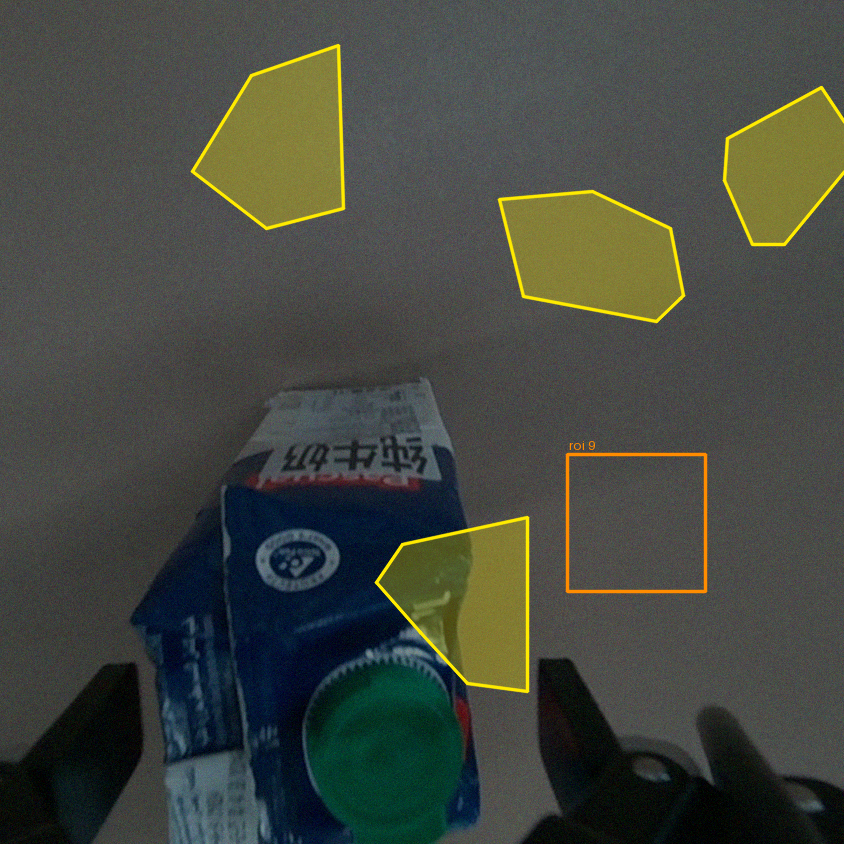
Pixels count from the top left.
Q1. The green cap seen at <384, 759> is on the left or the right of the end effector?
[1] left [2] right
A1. 2

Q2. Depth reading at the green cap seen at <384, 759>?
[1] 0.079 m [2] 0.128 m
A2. 2

